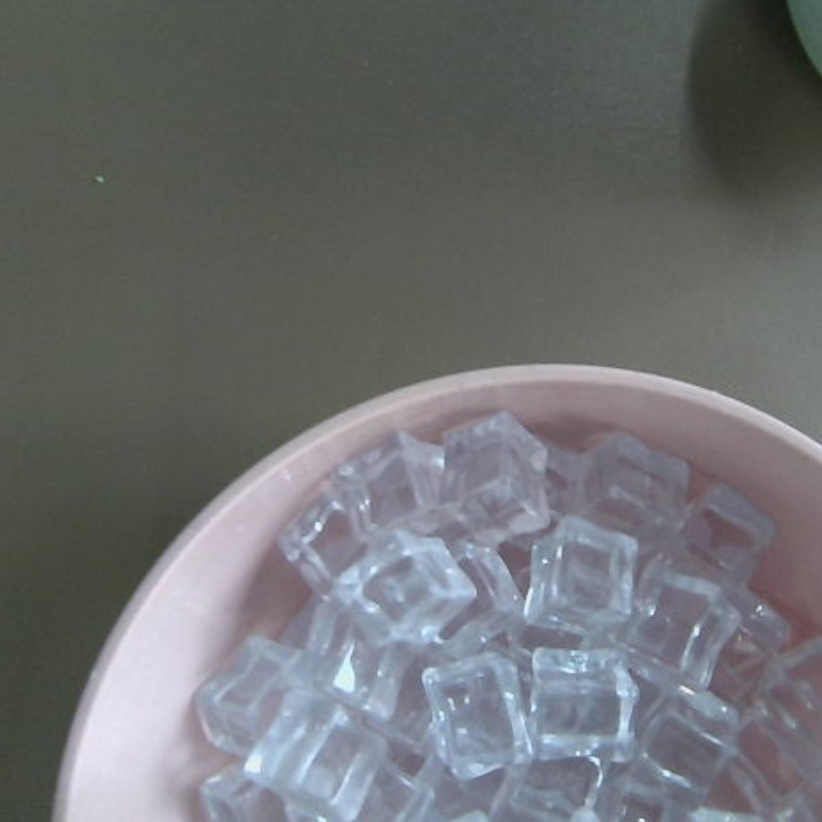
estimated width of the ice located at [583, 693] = 2.7 cm
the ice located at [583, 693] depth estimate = 21.0 cm
